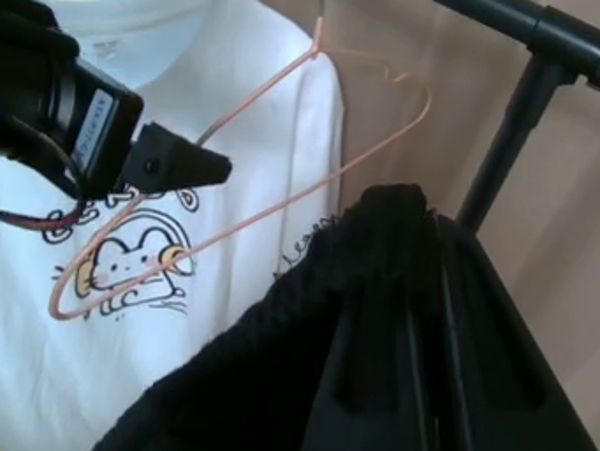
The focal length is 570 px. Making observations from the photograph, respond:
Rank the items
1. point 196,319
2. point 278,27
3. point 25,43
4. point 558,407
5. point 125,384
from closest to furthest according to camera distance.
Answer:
point 558,407 < point 25,43 < point 278,27 < point 196,319 < point 125,384

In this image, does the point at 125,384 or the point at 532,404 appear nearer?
the point at 532,404

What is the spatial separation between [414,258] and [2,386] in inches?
29.82

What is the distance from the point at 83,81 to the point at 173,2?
0.825 feet

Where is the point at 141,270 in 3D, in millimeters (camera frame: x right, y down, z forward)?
(-196, 58, 752)

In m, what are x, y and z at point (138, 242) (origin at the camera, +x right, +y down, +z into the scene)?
(-0.188, 0.021, 0.707)

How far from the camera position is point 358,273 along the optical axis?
4.26 inches

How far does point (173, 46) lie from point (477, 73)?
28.9 cm

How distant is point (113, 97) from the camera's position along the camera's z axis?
0.280m

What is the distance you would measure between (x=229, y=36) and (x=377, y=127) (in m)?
0.213

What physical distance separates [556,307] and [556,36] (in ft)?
1.474

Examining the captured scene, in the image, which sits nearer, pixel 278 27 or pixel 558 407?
pixel 558 407

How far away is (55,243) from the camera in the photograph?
0.627 metres

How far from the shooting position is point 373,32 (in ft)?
1.965

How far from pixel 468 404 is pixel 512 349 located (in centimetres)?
1.5

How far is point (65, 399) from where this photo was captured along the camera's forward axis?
2.654 ft

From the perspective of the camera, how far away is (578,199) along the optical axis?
587 mm

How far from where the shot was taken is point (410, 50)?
597 millimetres

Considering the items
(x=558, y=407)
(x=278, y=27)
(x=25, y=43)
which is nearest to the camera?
(x=558, y=407)

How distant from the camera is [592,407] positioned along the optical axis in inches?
27.96

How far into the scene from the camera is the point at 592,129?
537 mm

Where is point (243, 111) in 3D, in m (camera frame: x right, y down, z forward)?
(-0.053, -0.111, 0.583)
